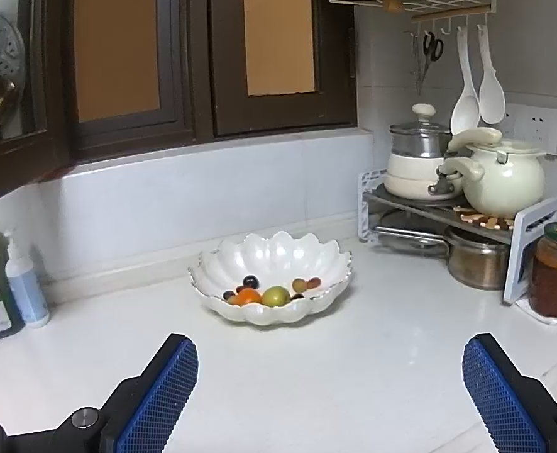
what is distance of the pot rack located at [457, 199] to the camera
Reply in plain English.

It's roughly 70.9 cm from the lens.

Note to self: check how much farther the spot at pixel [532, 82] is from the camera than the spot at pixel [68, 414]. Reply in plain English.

Around 16.9 cm, I think.

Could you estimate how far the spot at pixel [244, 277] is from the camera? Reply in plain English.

It's 75.3 cm away.

